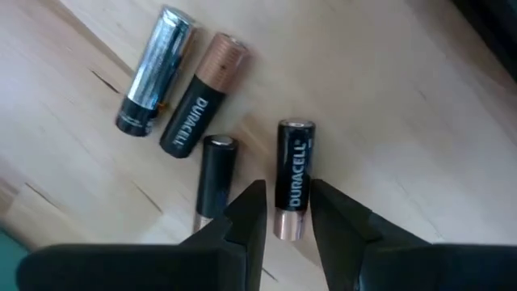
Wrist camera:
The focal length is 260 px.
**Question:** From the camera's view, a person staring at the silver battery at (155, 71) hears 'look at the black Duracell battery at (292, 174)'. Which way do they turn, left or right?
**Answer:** right

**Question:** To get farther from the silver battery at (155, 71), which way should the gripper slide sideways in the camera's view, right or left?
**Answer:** right

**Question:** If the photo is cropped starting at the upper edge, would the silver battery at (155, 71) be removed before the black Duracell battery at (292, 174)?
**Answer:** yes

